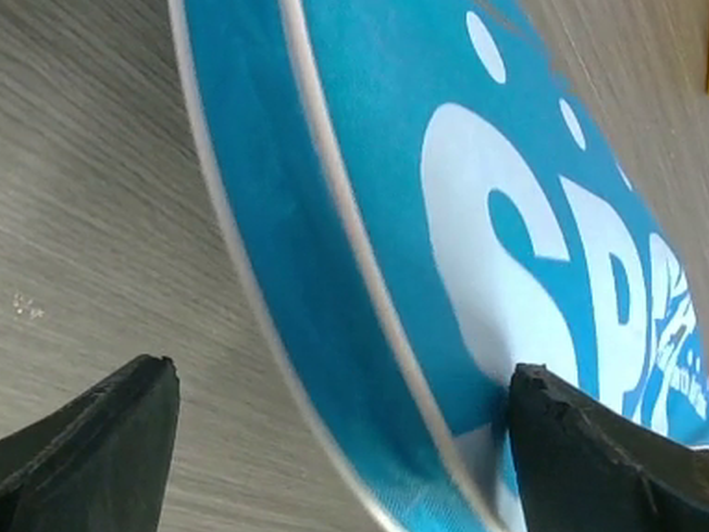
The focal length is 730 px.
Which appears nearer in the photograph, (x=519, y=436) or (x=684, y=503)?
(x=684, y=503)

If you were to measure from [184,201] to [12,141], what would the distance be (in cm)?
6.7

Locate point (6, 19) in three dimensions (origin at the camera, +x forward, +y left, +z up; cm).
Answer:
(20.9, 10.0, 7.1)

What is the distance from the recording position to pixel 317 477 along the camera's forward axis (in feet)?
1.367

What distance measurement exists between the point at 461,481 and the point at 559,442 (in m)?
0.019

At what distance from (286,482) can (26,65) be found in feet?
0.857

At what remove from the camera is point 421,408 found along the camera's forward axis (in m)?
0.116

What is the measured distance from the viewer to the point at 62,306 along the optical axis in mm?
262

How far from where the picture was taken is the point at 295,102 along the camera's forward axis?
103mm

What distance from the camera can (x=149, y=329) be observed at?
292 mm

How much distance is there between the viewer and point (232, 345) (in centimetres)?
32.5

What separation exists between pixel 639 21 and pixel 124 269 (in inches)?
12.43

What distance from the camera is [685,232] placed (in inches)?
23.34

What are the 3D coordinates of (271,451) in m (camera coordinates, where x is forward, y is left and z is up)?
(0.377, 0.043, -0.097)

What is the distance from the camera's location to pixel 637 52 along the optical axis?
0.425m

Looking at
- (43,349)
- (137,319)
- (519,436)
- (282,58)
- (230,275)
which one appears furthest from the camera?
(230,275)

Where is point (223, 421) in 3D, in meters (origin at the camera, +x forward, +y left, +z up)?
(0.345, 0.063, -0.074)

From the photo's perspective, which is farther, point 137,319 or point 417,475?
point 137,319

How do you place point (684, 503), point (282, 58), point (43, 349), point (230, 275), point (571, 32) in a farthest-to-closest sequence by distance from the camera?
1. point (571, 32)
2. point (230, 275)
3. point (43, 349)
4. point (282, 58)
5. point (684, 503)

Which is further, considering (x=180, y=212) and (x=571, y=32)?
(x=571, y=32)

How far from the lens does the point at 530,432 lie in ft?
0.422

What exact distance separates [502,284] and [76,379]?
7.46 inches
